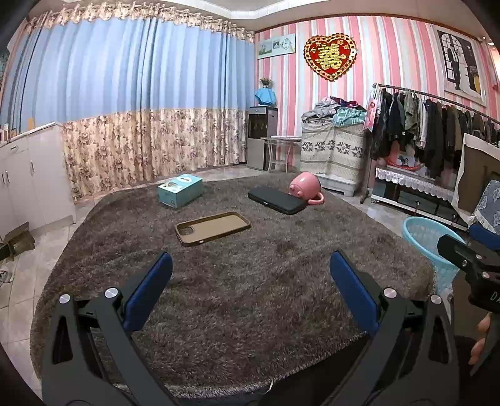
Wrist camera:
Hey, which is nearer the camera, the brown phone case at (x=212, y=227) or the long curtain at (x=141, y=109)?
brown phone case
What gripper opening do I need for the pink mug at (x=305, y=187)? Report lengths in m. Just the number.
0.101
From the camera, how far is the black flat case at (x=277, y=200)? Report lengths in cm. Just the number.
50.5
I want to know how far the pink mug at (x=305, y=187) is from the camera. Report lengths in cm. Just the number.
50.7
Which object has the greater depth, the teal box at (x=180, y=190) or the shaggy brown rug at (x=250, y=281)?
teal box
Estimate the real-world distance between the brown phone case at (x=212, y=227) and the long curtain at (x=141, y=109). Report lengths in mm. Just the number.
2292
